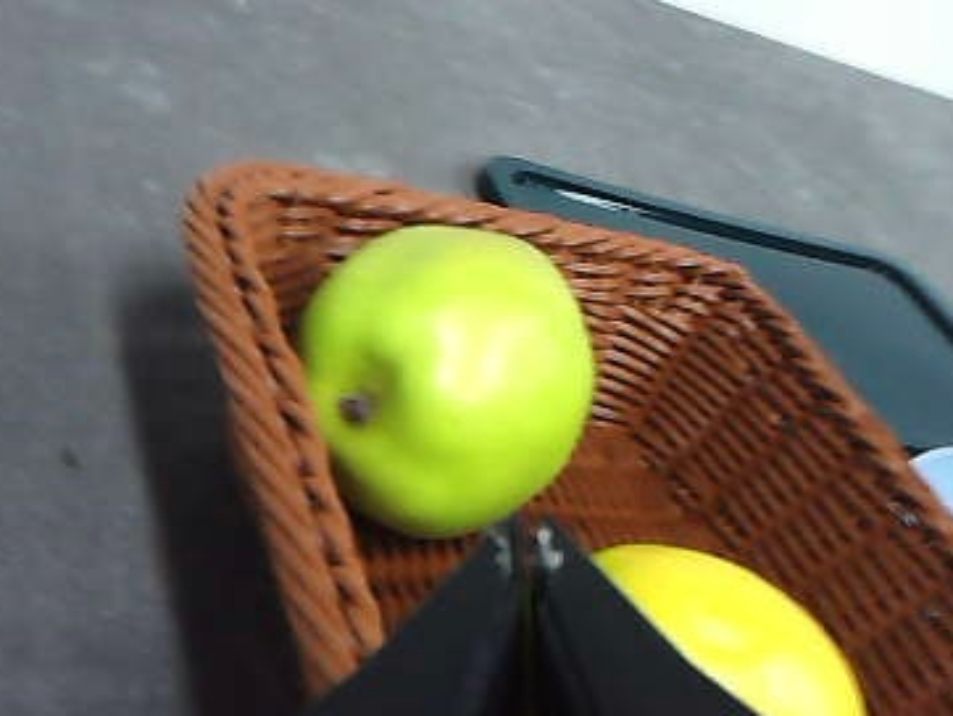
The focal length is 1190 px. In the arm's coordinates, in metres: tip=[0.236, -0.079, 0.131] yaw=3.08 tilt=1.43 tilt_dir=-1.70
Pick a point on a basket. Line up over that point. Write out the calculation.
Basket: at (259, 372)
Where the gripper would land: below the picture
Error right in the picture ≈ -0.033 m
Error up in the picture ≈ 0.099 m
Picture right, in the arm's axes = (cos(yaw), sin(yaw)) = (cos(3.08), sin(3.08)) = (-0.998, 0.062)
Picture up, in the arm's axes = (-sin(yaw), cos(yaw)) = (-0.062, -0.998)
Move = error right × picture right + error up × picture up = -0.033 × (-0.998, 0.062) + 0.099 × (-0.062, -0.998) = (0.027, -0.101) m
New position = tip + move = (0.236, -0.079) + (0.027, -0.101) = (0.263, -0.180) m
Distance to move = √(0.027² + (-0.101)²) = 0.105 m
Lined up already (within 0.02 m)? 0.105 ≥ 0.02, so no
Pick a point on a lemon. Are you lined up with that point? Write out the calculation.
Lemon: at (746, 651)
Where the gripper would land: below the picture
Error right in the picture ≈ 0.074 m
Error up in the picture ≈ 0.070 m
Picture right, in the arm's axes = (cos(yaw), sin(yaw)) = (cos(3.08), sin(3.08)) = (-0.998, 0.062)
Picture up, in the arm's axes = (-sin(yaw), cos(yaw)) = (-0.062, -0.998)
Move = error right × picture right + error up × picture up = 0.074 × (-0.998, 0.062) + 0.070 × (-0.062, -0.998) = (-0.078, -0.065) m
New position = tip + move = (0.236, -0.079) + (-0.078, -0.065) = (0.158, -0.144) m
Distance to move = √((-0.078)² + (-0.065)²) = 0.102 m
Lined up (within 0.02 m)? 0.102 ≥ 0.02, so no
